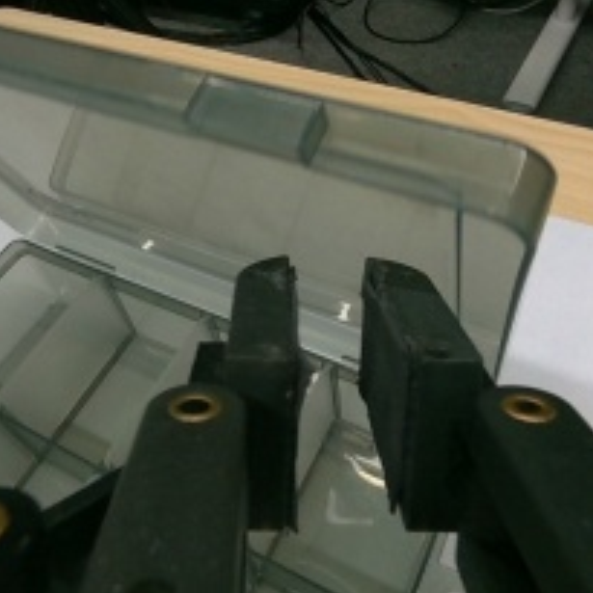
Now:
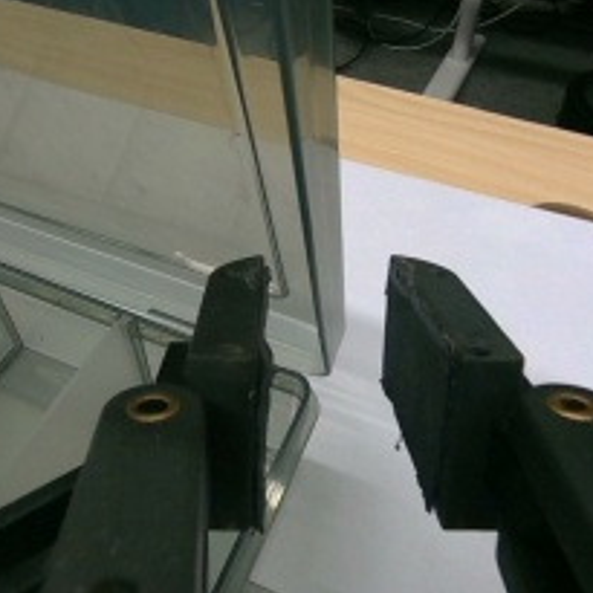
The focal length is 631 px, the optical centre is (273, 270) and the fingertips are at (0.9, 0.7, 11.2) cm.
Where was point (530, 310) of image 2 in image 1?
out of view
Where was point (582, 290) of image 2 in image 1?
out of view
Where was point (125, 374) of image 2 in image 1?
[325, 411]
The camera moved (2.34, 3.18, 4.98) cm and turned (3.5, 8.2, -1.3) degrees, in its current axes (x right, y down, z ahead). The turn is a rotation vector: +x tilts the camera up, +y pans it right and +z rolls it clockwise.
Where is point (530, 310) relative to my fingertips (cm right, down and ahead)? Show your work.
In image 1: out of view, so can't triangulate
Depth by eye ≈ 21.0 cm
Right of the camera = (x - centre x) * depth / focal length = (530 - 273) * 21.0 / 631 = 8.6 cm
Down from the camera = (y - centre y) * depth / focal length = (310 - 270) * 21.0 / 631 = 1.3 cm
From the fingertips = (right, down, depth) - fingertips = (8.6, 1.3, 21.0) - (0.9, 0.7, 11.2) = (7.7, 0.6, 9.8) cm
Between the fingers? no
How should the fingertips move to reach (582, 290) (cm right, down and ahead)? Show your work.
In image 1: out of view, so can't triangulate
Depth by eye ≈ 21.5 cm
Right of the camera = (x - centre x) * depth / focal length = (582 - 273) * 21.5 / 631 = 10.5 cm
Down from the camera = (y - centre y) * depth / focal length = (290 - 270) * 21.5 / 631 = 0.7 cm
From the fingertips = (right, down, depth) - fingertips = (10.5, 0.7, 21.5) - (0.9, 0.7, 11.2) = (9.6, 0.0, 10.3) cm
Between the fingers? no
